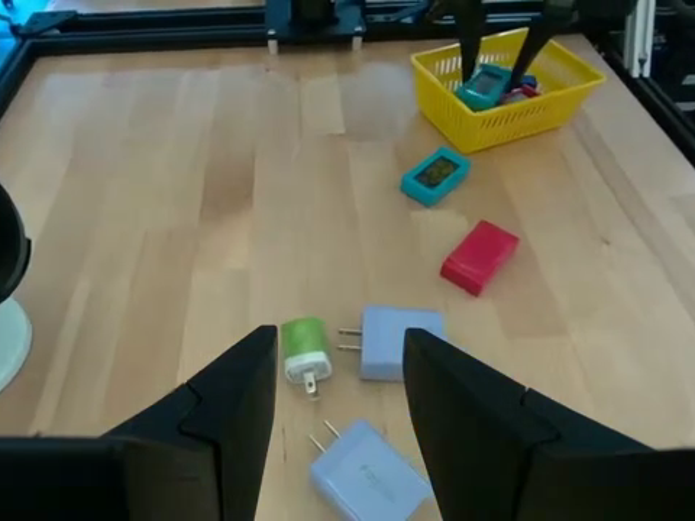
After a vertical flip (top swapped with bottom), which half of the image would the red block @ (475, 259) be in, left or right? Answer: right
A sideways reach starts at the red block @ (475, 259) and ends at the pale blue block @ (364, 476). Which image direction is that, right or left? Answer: left
